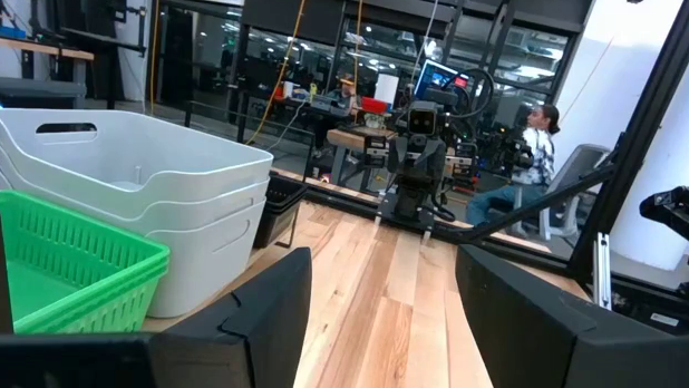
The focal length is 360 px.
> Find the distance between pixel column 637, row 240 and the camera. Measure in meters. Number only.
2.36
> Tell me the distance between the camera and pixel column 254, row 87. Measure in meters. Number only.
3.57
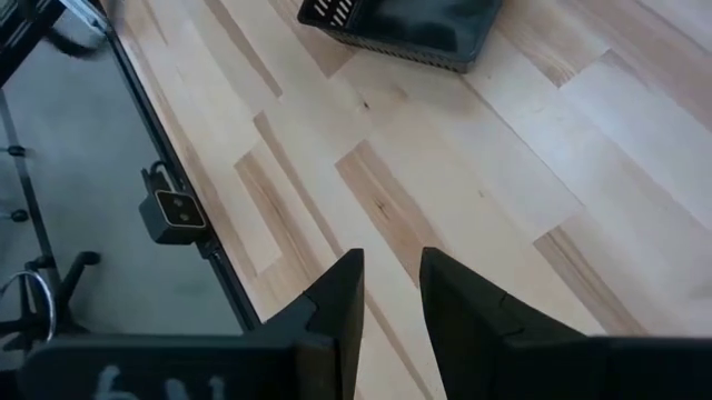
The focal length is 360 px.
> Find the distance between pixel column 88, row 348 and the camera. Measure in meters. Number only.
0.03
> Tell me the distance between the camera and pixel column 454, row 101. Measure in meters. Number only.
0.30
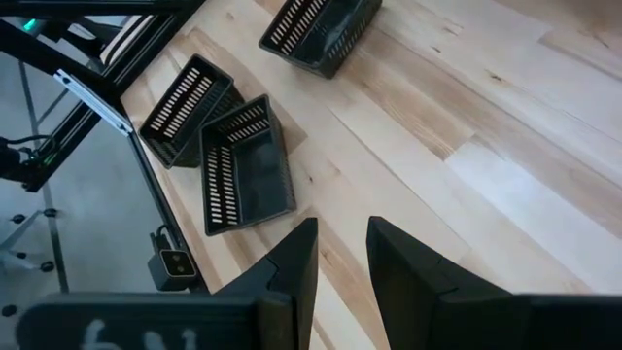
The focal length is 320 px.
> Find the distance between pixel column 137, row 210 and the camera. Measure in meters. Number only.
1.82
> Tell me the distance between the camera and pixel column 354, row 268. Measure in meters. Number only.
0.34
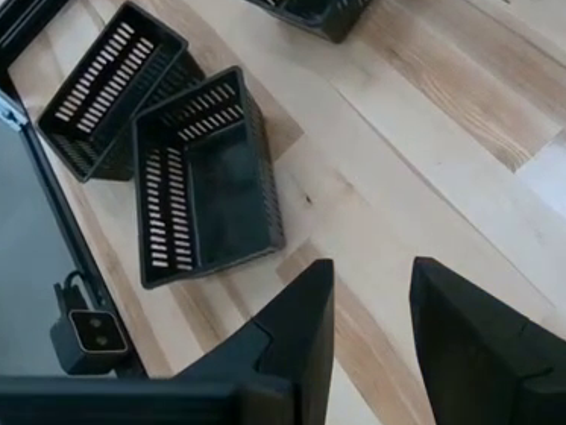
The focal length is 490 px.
> Find the distance between pixel column 79, row 132 and the camera. Measure in meters. Number only.
0.53
> Tell me the distance between the camera and pixel column 314, row 32. Measure in meters. Number only.
0.40
